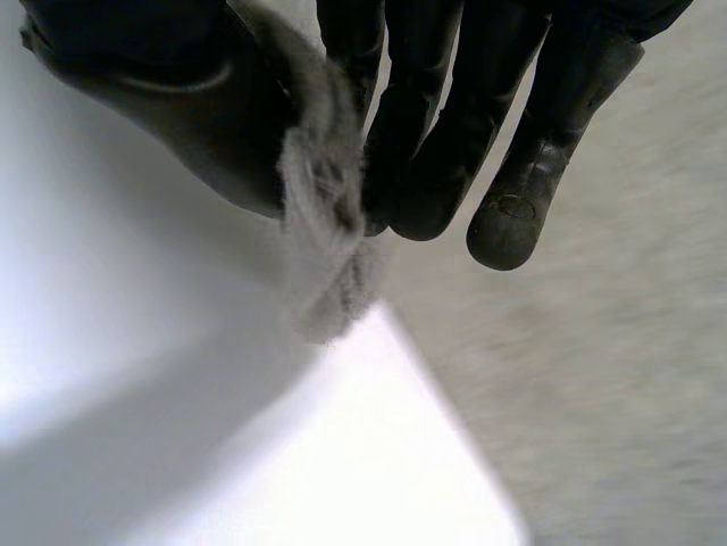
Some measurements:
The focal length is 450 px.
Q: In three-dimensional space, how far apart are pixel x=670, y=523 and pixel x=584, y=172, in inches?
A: about 16.1 inches
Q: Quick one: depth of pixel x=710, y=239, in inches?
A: about 17.7 inches
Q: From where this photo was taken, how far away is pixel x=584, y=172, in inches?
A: about 19.5 inches
